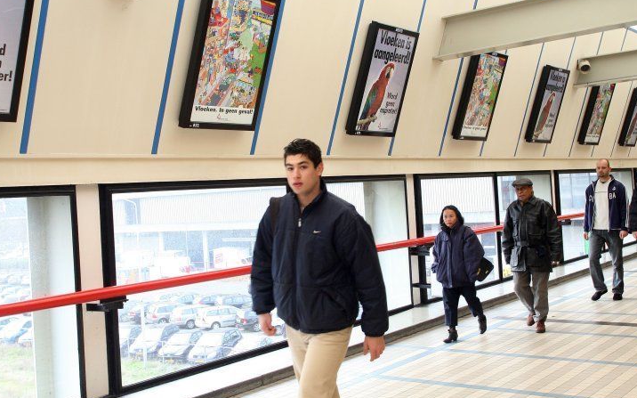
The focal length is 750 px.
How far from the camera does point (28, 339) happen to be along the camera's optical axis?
5878mm

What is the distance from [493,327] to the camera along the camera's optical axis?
862 centimetres

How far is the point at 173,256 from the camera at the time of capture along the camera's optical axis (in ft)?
23.0

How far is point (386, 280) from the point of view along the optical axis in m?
9.96

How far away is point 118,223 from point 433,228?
5404mm

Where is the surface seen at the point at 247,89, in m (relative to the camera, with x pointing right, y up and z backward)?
(-0.67, 1.04, -7.10)

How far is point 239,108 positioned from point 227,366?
2.43 meters

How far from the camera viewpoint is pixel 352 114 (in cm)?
869

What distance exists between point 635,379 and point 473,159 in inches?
236

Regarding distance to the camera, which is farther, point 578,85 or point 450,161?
point 578,85

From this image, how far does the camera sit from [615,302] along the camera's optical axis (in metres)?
9.75

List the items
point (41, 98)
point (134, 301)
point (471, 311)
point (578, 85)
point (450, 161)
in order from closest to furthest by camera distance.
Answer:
point (41, 98) → point (134, 301) → point (471, 311) → point (450, 161) → point (578, 85)

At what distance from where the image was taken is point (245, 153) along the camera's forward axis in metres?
7.50

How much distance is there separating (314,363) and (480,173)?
8937 millimetres

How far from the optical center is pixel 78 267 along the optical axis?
606 cm

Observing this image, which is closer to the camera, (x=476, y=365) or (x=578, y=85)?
(x=476, y=365)

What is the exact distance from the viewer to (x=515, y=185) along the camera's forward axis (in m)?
7.98

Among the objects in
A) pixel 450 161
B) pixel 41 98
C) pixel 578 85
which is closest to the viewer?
pixel 41 98

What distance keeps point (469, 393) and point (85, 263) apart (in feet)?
10.7

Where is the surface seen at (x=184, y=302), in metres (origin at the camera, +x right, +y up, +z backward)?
(-1.26, -0.97, -7.07)

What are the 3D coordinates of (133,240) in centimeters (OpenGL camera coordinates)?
(-164, -37, -662)

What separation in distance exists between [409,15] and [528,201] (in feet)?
8.88

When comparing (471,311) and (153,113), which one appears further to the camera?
(471,311)
